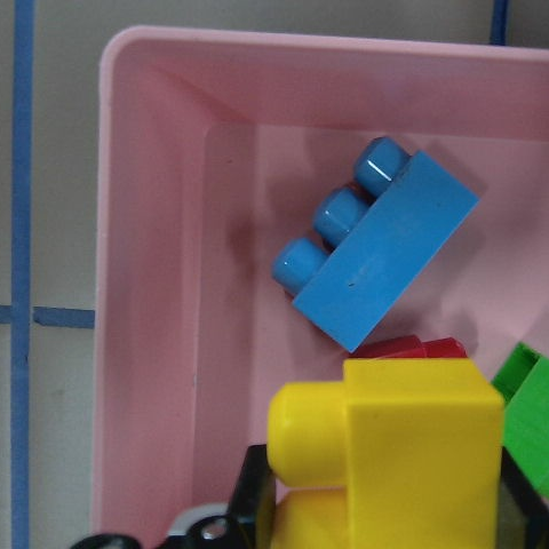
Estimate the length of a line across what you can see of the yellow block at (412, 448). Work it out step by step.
Physical size ≈ 5.6 cm
Endpoints: (267, 448), (500, 448)
Size in pixels = 500 - 267 = 233 px
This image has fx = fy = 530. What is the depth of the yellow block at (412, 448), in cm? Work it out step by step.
Depth = focal length · physical size / size in pixels = 530 · 5.6 / 233 = 12.7 cm
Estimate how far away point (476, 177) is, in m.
0.28
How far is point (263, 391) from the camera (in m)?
0.29
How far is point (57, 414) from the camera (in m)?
0.29
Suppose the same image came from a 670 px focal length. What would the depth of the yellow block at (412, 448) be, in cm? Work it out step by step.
Depth = focal length · physical size / size in pixels = 670 · 5.6 / 233 = 16.1 cm
